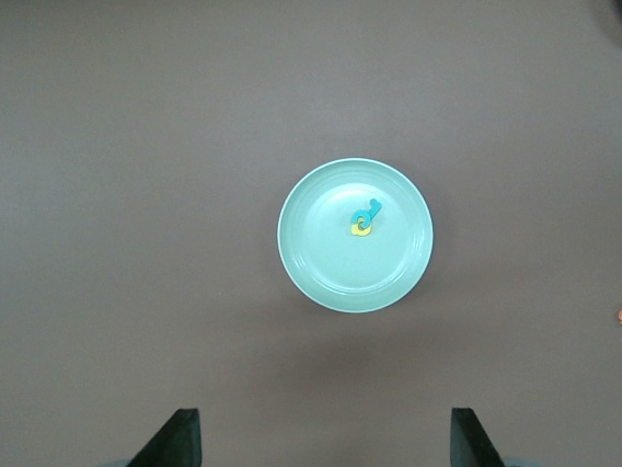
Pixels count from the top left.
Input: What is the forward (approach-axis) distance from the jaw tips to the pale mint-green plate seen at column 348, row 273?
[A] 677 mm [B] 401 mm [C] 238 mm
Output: [B]
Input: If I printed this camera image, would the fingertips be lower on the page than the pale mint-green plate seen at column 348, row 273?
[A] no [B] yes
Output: [B]
